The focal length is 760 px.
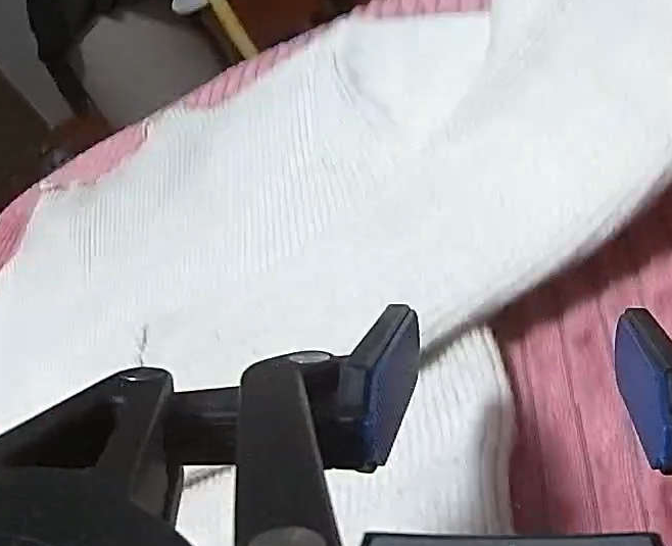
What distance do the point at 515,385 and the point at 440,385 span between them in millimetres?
21

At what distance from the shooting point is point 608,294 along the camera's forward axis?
17.1 centimetres

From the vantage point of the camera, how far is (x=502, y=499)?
0.508 ft

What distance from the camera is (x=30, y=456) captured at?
3.23 inches

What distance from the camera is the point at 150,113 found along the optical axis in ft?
6.08

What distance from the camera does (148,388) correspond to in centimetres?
9.6

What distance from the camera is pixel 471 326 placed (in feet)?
0.62

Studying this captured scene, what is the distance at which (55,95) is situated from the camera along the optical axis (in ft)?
8.23

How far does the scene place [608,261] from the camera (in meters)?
0.18

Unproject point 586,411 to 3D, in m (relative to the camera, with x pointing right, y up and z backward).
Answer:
(0.052, -0.031, -0.156)

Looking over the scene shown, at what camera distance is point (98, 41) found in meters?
1.72

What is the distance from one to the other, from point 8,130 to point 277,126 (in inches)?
107.01

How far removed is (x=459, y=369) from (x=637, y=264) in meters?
0.05

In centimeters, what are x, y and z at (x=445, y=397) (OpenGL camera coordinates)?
(2.6, -3.0, -18.3)

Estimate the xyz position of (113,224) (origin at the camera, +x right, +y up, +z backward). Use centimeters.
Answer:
(-11.5, 2.2, -38.1)
